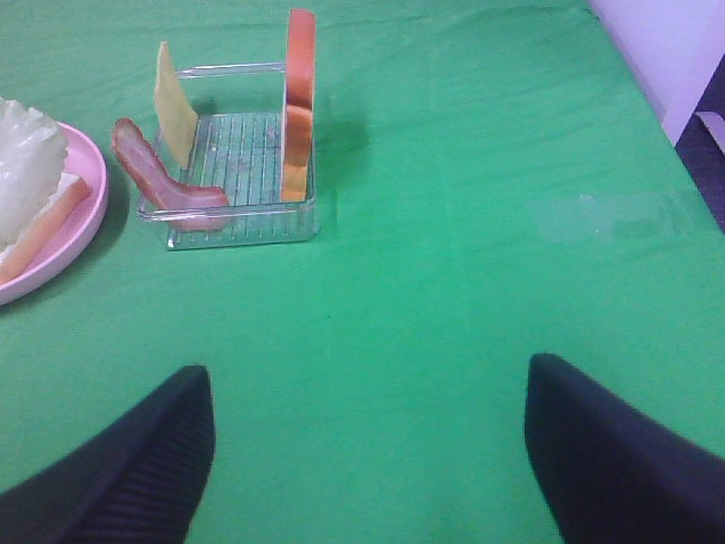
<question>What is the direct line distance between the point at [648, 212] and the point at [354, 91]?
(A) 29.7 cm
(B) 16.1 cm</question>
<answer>(A)</answer>
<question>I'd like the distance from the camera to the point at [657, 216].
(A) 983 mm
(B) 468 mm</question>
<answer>(B)</answer>
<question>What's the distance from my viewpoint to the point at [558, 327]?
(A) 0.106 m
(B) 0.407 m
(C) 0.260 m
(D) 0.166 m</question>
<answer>(B)</answer>
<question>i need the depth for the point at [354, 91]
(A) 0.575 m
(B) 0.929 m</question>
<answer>(A)</answer>
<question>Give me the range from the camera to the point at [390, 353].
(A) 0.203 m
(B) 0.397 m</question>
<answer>(B)</answer>
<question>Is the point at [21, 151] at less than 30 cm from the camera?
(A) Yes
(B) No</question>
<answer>(B)</answer>
